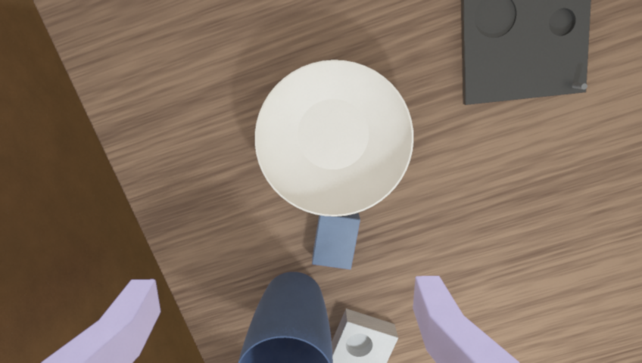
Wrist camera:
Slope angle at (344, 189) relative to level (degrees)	35
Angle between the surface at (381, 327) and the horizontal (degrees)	90
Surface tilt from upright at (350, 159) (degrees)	89
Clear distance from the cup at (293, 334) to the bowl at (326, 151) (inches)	3
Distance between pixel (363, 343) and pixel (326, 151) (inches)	9
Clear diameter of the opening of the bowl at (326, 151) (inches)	6
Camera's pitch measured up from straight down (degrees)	16
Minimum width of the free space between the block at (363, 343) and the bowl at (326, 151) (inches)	5
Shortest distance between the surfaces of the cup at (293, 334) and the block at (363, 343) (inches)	1
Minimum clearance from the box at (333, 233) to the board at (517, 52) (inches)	6
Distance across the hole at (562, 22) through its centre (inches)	1
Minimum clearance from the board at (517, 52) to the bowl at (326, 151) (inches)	3
